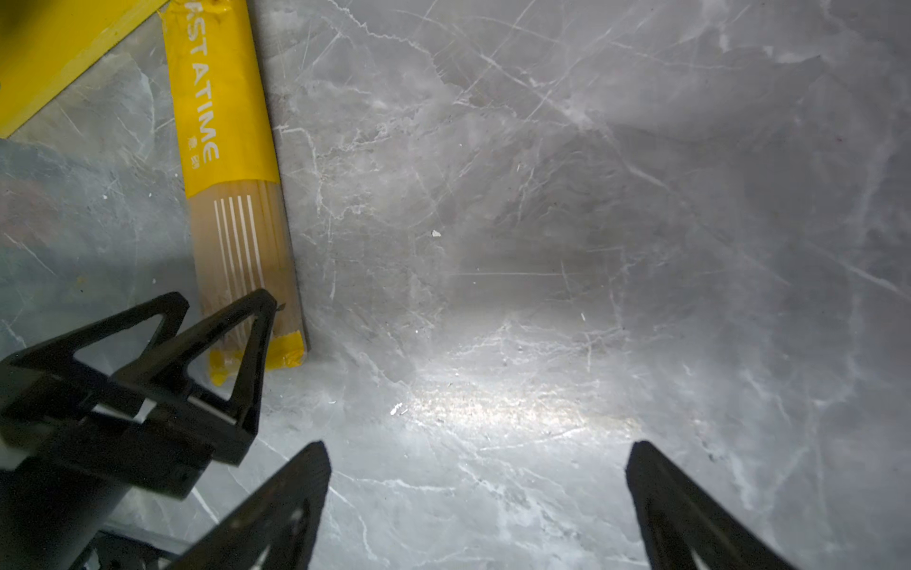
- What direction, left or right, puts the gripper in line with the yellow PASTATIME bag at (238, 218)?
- left
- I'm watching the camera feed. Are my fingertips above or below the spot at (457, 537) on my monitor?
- above
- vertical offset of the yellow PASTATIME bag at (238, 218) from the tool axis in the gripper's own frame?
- 2.2cm up
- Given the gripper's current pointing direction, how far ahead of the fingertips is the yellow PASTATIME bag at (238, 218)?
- 15.0cm
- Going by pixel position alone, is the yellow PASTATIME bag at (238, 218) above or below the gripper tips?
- above
